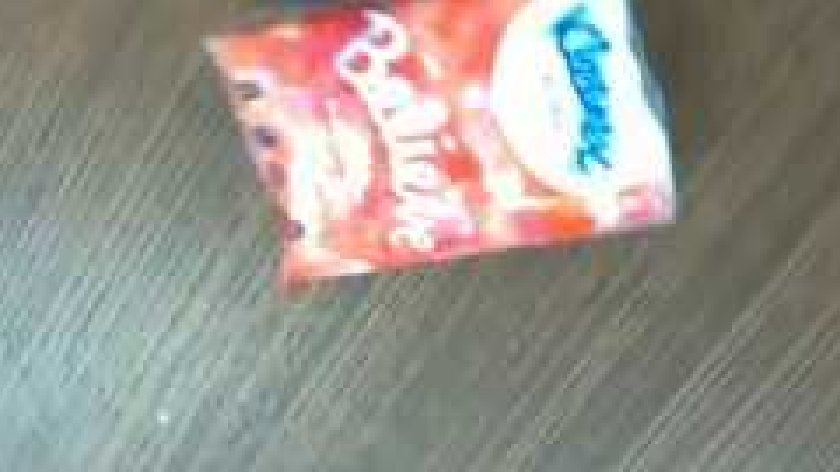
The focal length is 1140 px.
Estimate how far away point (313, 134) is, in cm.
19.1
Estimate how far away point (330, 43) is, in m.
0.19
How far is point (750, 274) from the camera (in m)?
0.23
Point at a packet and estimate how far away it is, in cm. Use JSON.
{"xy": [449, 106], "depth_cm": 18.7}
